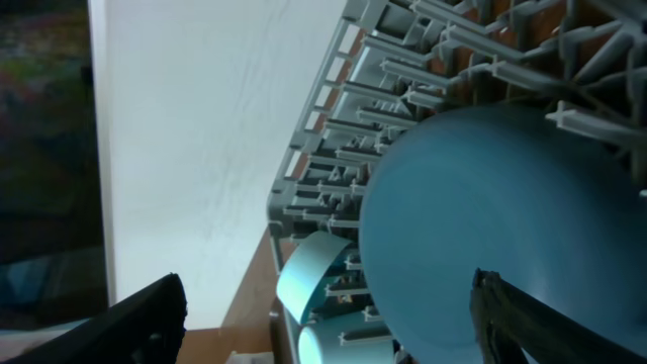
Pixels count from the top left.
hey which is further back, the spot at pixel (325, 38) or the spot at pixel (268, 180)

the spot at pixel (268, 180)

hey which is further back, the spot at pixel (287, 20) or the spot at pixel (21, 99)

the spot at pixel (21, 99)

hey which is further back, the spot at pixel (287, 282) or the spot at pixel (19, 82)

the spot at pixel (19, 82)

Is the camera more than 8 cm away from the spot at pixel (595, 258)? Yes or no?

yes

I need the actual distance from the spot at pixel (268, 180) to the spot at pixel (287, 282), not the on-screen one.

~39.1 cm

